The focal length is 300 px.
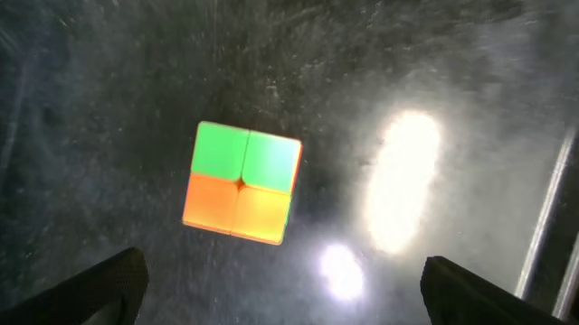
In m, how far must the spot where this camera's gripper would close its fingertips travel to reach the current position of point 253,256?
0.11

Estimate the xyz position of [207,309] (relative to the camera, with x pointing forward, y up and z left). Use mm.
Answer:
(208, -102, 57)

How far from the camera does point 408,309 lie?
199 mm

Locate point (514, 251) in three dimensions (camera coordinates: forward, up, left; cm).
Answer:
(19.1, -5.6, -14.8)

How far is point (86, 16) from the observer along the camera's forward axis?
200 millimetres

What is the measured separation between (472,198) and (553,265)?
0.210 feet

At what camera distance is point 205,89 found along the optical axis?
0.659 ft

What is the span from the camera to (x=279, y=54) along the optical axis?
196 millimetres

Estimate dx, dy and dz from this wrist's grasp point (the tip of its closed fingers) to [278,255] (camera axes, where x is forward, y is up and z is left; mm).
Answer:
(104, -32, 7)

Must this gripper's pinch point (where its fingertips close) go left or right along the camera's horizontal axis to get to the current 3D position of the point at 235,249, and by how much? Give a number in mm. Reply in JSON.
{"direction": "left", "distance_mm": 36}

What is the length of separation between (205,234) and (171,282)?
0.143 feet

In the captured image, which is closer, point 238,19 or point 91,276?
point 91,276

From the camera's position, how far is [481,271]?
193 millimetres

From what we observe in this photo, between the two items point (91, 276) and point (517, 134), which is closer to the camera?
point (91, 276)

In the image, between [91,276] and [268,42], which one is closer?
[91,276]

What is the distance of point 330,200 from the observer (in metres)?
0.20

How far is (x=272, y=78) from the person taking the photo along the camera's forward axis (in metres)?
0.20

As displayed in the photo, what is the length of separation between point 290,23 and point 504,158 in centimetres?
16.4

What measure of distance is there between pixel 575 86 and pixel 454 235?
118 mm

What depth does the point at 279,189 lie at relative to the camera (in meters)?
0.15

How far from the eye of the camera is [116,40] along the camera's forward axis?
0.658ft

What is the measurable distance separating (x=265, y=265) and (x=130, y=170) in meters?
0.12

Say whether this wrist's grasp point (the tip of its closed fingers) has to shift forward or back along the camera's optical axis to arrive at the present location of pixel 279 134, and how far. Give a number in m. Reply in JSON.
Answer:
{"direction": "forward", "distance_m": 0.100}

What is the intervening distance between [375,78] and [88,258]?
0.24m

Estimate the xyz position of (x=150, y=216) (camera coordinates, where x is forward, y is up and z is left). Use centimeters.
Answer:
(20.7, -3.6, 9.6)
